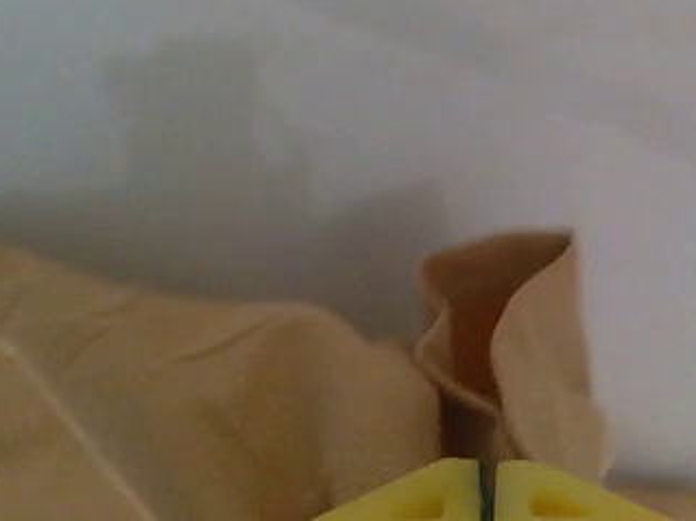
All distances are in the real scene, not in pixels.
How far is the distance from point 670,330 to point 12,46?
18.2 centimetres

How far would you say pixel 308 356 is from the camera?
0.21 meters

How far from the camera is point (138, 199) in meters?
0.21

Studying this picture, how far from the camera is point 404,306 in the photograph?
22.2cm

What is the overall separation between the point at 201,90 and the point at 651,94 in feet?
0.39

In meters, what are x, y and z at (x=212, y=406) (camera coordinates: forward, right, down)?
(0.212, -0.031, 0.034)

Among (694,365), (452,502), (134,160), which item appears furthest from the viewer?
(694,365)

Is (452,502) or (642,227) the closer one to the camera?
(452,502)

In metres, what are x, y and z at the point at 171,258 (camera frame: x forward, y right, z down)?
(0.209, -0.040, -0.001)

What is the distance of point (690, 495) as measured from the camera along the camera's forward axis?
24.8cm

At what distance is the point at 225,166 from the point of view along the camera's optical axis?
208mm

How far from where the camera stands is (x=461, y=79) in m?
0.21

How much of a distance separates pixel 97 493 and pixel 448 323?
9.1 centimetres

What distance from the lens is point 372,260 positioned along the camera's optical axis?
0.22 meters

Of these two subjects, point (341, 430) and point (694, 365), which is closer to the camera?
point (341, 430)

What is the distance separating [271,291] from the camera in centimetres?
21.5

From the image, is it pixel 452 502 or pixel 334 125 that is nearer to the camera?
pixel 452 502

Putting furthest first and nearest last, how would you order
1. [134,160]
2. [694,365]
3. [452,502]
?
[694,365], [134,160], [452,502]

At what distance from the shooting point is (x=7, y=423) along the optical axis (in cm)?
20.9

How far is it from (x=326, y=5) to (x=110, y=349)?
0.09 metres

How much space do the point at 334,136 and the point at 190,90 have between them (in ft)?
0.12

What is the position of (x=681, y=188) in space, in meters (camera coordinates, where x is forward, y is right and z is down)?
(0.229, 0.093, -0.020)

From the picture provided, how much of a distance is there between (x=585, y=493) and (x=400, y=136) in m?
0.14
